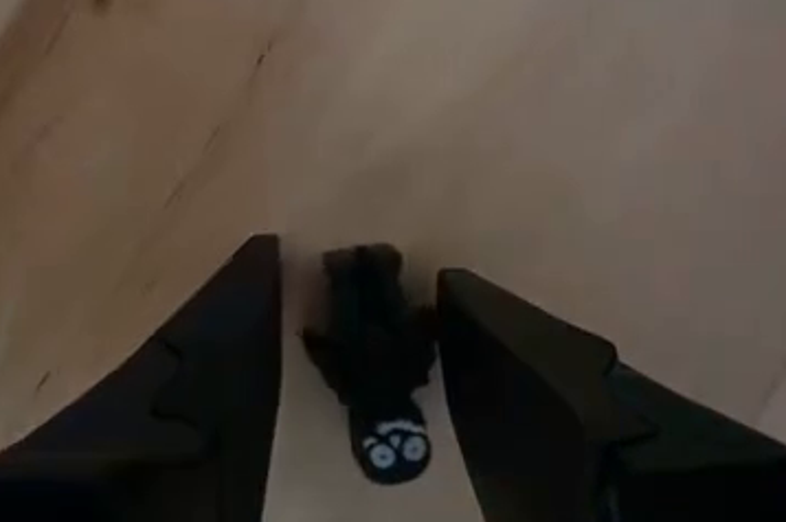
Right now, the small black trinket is one centimetre from the gripper tips.
